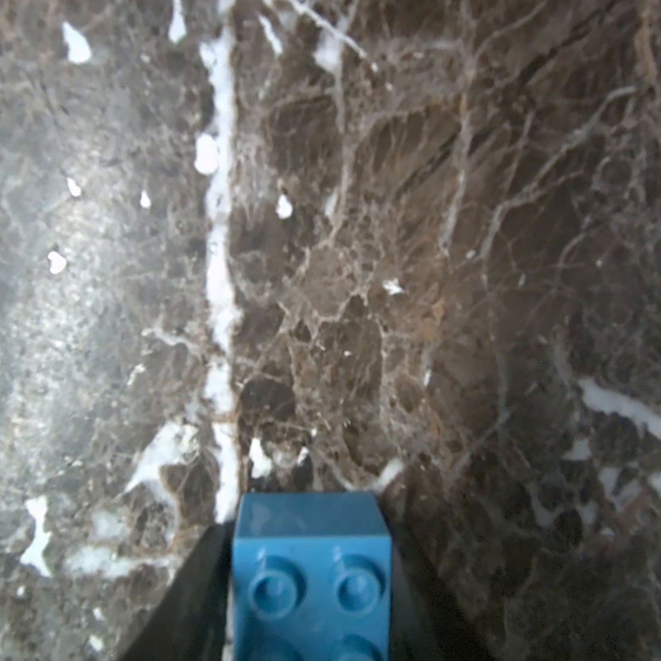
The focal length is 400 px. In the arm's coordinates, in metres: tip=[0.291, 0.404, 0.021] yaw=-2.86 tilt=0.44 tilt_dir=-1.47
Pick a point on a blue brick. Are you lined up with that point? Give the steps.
Blue brick: pixel (311, 571)
Where the gripper would land: (301, 543)
Gap right in the picture ≈ 0.000 m
Gap up in the picture ≈ 0.004 m
Picture right, in the arm's axes = (cos(yaw), sin(yaw)) = (cos(-2.86), sin(-2.86)) = (-0.961, -0.278)
Picture up, in the arm's axes = (-sin(yaw), cos(yaw)) = (0.278, -0.961)
Move = gap right × picture right + gap up × picture up = 0.000 × (-0.961, -0.278) + 0.004 × (0.278, -0.961) = (0.001, -0.004) m
New position = tip + move = (0.291, 0.404) + (0.001, -0.004) = (0.292, 0.400) m
Distance to move = √(0.001² + (-0.004)²) = 0.004 m
Lined up (within 0.02 m)? 0.004 < 0.02, so yes
